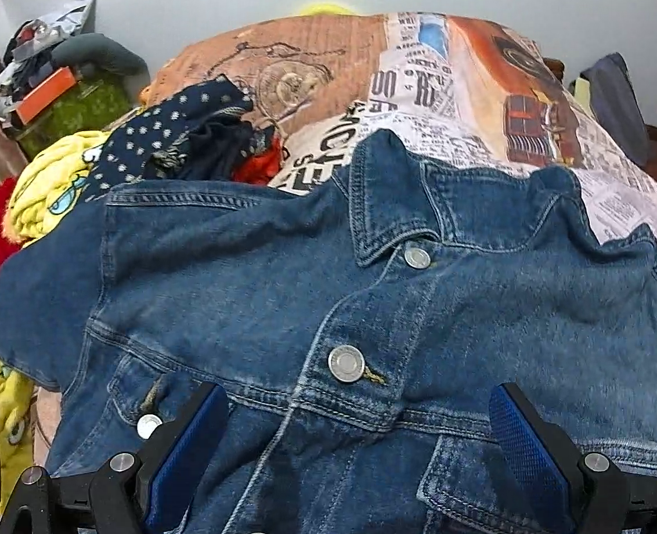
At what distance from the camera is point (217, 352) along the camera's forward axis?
0.192m

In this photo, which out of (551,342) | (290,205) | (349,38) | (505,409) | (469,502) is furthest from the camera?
(349,38)

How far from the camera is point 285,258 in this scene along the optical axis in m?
0.248

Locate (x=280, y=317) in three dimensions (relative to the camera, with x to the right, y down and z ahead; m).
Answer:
(-0.028, 0.029, 0.204)

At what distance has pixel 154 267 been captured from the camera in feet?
0.847

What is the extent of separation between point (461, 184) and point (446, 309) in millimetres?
131

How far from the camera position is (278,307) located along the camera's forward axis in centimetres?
21.7

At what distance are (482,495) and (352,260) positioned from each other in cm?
16.4

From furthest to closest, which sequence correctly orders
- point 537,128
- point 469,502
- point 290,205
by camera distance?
point 537,128, point 290,205, point 469,502

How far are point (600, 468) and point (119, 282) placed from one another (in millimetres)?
314

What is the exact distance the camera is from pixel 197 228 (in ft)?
0.842

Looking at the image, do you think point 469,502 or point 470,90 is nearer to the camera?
point 469,502

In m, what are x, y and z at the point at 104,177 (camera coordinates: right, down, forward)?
(-0.245, -0.101, 0.330)

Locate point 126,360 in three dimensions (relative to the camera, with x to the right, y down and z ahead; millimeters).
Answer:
(-147, 64, 224)

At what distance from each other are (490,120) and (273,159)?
28.7 cm

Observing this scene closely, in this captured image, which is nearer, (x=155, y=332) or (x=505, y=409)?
(x=505, y=409)

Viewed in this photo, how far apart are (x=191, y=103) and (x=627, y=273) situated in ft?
1.435

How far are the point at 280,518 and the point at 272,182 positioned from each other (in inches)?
11.81

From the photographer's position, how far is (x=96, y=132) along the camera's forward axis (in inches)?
23.97

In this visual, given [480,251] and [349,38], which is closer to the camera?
[480,251]

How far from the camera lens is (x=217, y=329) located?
211mm

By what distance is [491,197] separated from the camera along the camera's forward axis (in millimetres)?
237

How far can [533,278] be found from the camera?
0.545 feet
